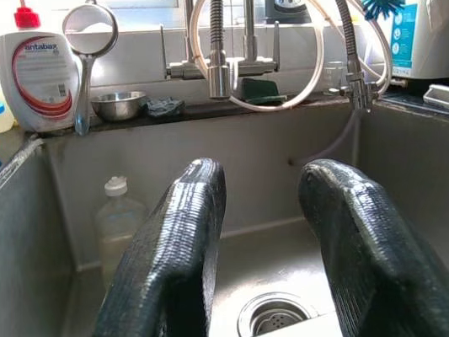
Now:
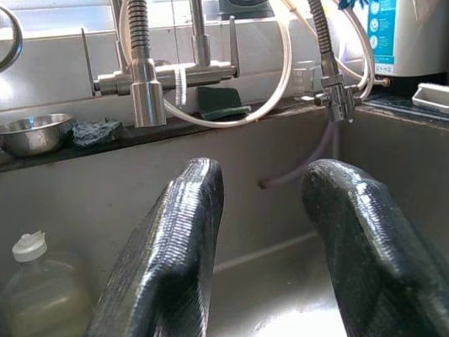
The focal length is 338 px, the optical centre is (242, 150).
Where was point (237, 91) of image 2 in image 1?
[276, 83]
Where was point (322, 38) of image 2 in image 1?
[349, 42]
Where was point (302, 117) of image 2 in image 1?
[329, 108]
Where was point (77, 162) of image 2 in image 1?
[149, 129]
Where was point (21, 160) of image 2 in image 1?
[109, 124]
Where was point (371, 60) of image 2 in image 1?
[389, 62]
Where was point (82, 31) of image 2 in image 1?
[161, 28]
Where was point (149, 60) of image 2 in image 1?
[222, 51]
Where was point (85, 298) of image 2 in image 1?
hidden
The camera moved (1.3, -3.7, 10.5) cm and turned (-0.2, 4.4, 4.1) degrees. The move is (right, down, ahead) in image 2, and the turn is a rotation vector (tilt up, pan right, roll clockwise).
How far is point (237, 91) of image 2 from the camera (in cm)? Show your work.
In image 1: (276, 83)
Lens distortion: small
Corrected for the turn = (276, 83) rotated by (0.2, -4.4, -4.1) degrees = (245, 81)
Shift in y = 81 - 91 = -10 px
Pixels from centre = 81 - 150 = -69 px
Depth = (focal length · move down - pixels from centre · move ahead) / shift = (338 · (-3.7) - (-69) · 10.5) / (-10) = (-1250.6 - (-724.5)) / (-10) = -526.1 / (-10) = 52.6 cm
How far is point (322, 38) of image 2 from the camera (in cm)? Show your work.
In image 1: (349, 42)
Lens distortion: small
Corrected for the turn = (349, 42) rotated by (0.2, -4.4, -4.1) degrees = (313, 37)
Shift in x = 313 - 322 = -9 px, too small to triangulate
Estimated depth ≈ 36.7 cm
